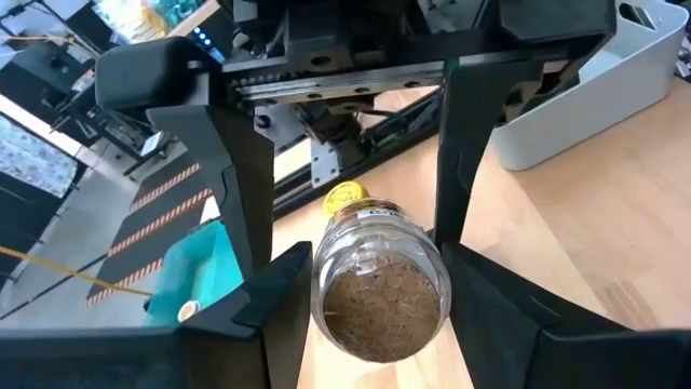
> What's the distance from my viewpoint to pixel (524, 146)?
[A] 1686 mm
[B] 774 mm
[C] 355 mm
[C] 355 mm
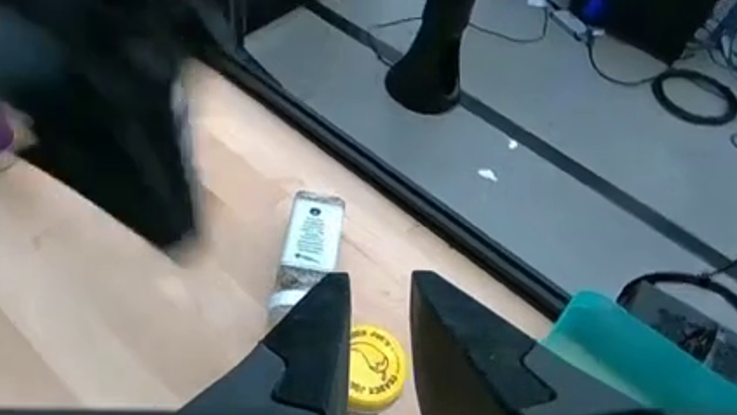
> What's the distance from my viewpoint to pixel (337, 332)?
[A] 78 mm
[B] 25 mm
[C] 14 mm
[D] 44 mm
[A] 78 mm
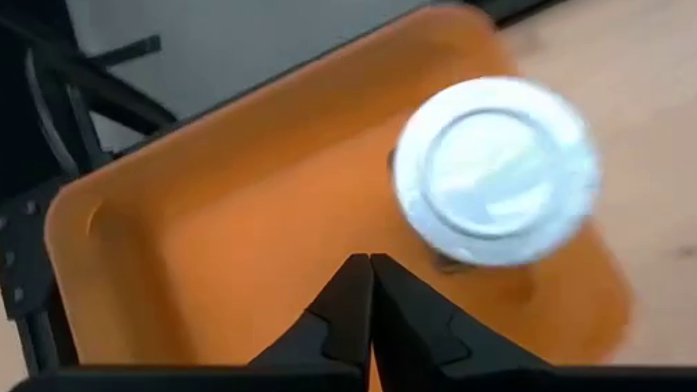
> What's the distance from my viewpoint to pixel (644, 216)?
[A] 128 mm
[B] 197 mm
[B] 197 mm
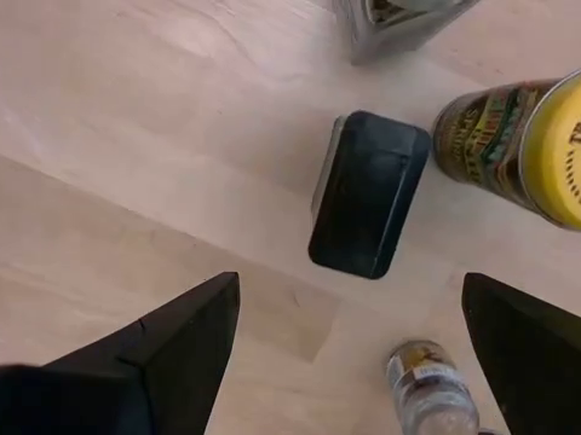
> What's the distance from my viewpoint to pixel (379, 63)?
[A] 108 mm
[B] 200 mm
[B] 200 mm
